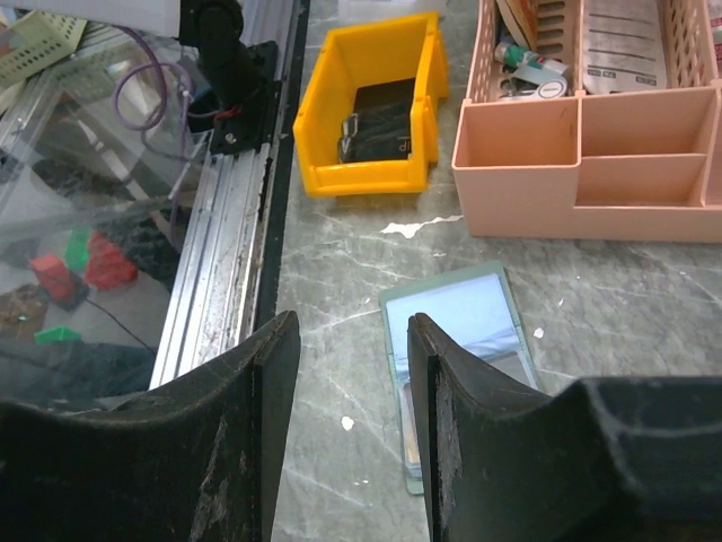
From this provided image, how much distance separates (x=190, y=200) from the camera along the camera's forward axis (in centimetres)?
54.9

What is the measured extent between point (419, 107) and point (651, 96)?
0.166m

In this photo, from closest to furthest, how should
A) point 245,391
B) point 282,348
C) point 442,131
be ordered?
point 245,391
point 282,348
point 442,131

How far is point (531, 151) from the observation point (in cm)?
35.1

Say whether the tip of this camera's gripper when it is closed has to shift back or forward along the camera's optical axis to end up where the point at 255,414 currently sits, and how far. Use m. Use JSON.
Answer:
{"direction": "back", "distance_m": 0.046}

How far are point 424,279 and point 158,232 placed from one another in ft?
1.162

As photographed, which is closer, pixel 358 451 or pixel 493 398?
pixel 493 398

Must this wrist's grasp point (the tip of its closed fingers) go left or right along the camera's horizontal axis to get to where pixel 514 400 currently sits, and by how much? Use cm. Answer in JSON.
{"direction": "right", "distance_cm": 2.7}

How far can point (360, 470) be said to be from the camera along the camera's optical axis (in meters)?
0.320

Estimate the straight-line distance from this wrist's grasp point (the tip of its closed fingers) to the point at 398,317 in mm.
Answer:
215

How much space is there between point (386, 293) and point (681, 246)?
0.228 meters

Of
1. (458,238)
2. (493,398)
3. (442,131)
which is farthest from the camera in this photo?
(442,131)

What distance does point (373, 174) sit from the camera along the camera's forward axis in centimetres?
39.8

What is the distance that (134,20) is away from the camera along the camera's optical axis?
1.479 ft

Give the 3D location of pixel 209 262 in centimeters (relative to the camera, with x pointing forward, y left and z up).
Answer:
(46.6, 16.9, 0.6)

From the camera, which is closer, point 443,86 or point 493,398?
point 493,398

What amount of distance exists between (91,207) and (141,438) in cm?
67.9

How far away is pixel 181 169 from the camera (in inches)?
23.11

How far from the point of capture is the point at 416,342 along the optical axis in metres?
0.129

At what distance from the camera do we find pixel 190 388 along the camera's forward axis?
86 millimetres

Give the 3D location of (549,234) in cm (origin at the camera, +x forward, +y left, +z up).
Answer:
(35.6, -14.5, 2.7)

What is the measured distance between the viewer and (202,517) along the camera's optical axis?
7.1 cm

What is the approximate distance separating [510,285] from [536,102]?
0.452 ft

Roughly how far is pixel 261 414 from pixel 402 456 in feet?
0.774

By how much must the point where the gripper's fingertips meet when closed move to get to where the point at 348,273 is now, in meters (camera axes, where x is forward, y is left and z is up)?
(0.256, 0.017, 0.011)

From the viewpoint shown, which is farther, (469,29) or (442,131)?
(469,29)

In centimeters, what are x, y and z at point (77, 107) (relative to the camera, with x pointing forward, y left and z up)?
(76.9, 51.3, 28.0)
